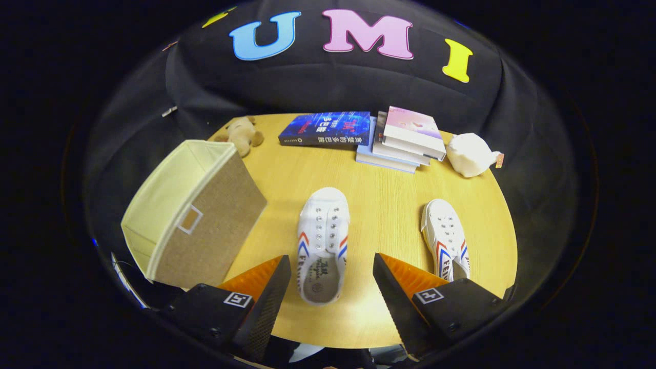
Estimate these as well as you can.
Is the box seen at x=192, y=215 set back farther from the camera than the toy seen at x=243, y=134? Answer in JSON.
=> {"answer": false}
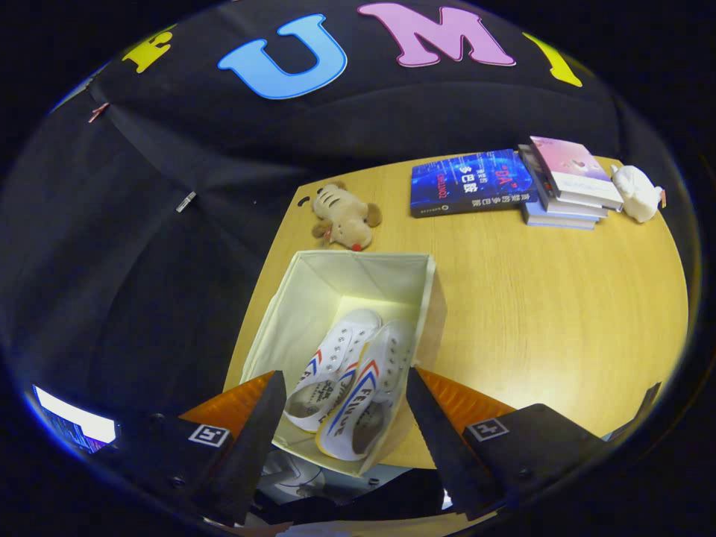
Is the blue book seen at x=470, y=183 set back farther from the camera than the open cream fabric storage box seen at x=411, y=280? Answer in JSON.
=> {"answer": true}
